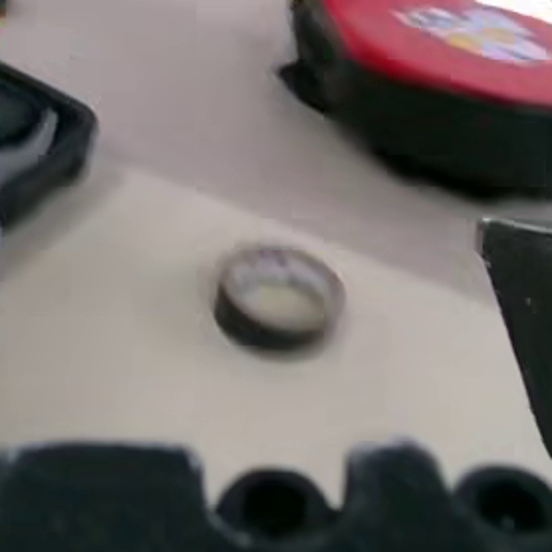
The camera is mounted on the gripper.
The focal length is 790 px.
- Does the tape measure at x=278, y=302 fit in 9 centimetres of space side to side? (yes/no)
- yes
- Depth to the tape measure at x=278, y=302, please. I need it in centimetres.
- around 31.6 centimetres
